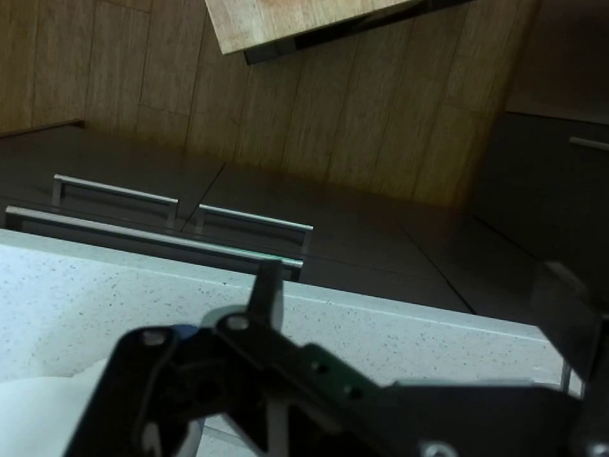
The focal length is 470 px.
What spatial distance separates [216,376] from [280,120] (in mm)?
1225

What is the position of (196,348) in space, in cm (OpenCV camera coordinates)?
(-2.6, 2.9, 11.5)

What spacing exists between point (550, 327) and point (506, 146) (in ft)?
3.77

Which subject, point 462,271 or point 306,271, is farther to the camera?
point 462,271

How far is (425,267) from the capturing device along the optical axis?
2.372 feet

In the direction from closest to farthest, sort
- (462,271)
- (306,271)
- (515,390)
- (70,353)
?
(515,390) → (70,353) → (306,271) → (462,271)

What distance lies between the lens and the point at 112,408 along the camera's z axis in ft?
0.29

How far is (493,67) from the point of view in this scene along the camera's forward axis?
127.5 cm

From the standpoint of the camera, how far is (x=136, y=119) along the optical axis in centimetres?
127.2

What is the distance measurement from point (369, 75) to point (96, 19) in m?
0.72

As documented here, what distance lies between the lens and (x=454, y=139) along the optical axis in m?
1.33

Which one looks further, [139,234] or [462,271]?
[462,271]

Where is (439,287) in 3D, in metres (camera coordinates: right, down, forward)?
(0.188, 0.083, 0.641)

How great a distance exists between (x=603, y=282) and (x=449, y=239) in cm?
29.0

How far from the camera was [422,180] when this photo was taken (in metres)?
1.36

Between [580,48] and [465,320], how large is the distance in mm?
759

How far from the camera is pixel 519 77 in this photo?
3.940ft

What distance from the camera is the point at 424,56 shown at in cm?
126.1

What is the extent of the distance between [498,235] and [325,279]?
2.283 feet

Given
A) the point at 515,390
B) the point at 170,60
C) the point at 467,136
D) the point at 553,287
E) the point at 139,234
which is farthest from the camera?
the point at 467,136

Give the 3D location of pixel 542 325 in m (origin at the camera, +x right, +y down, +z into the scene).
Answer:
(0.079, 0.032, 0.152)

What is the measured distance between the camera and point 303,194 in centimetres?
106.6
